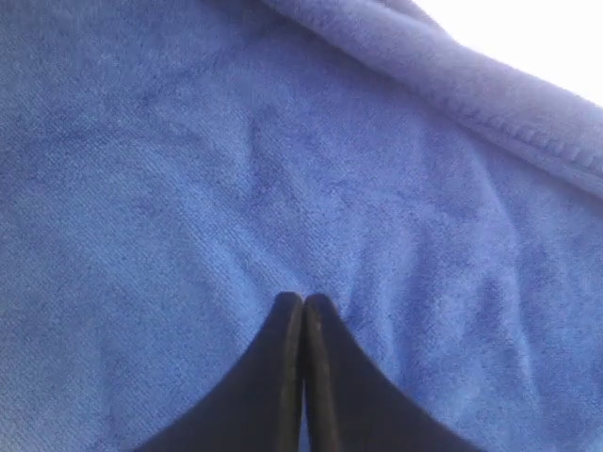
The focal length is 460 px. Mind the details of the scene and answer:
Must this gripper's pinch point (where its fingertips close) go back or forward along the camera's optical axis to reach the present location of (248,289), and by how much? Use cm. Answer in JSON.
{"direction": "forward", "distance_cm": 3.2}

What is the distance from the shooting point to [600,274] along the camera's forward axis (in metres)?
0.159

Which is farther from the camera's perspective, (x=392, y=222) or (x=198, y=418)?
(x=392, y=222)

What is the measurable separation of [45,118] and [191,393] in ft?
0.339

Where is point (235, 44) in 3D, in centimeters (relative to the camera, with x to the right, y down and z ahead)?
(-2.3, -5.7, 16.5)

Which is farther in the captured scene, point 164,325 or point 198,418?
point 164,325

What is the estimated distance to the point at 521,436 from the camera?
0.492 feet

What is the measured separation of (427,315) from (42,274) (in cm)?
12.5

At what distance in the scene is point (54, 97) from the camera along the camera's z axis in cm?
16.0

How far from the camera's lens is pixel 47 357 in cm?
14.8

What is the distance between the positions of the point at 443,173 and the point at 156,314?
0.352ft

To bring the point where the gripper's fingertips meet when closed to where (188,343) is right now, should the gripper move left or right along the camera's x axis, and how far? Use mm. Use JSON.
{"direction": "left", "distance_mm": 37}

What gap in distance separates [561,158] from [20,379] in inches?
7.42

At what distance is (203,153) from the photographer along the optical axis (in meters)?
0.159

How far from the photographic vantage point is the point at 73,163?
0.513ft

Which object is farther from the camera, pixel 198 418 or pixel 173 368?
pixel 173 368

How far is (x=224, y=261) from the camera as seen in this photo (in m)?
0.153

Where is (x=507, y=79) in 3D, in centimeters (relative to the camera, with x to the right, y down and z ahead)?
(7.0, -4.3, 15.8)

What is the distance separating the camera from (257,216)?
0.513 ft

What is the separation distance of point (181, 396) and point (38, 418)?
4.4 cm

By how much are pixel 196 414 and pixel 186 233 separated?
93mm

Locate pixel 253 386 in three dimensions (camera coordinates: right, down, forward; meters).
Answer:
(-0.008, 0.029, 0.076)

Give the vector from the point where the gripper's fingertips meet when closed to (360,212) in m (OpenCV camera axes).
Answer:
(0.019, -0.031, 0.038)

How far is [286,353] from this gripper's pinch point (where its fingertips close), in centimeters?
3.4

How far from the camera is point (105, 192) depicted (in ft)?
0.510
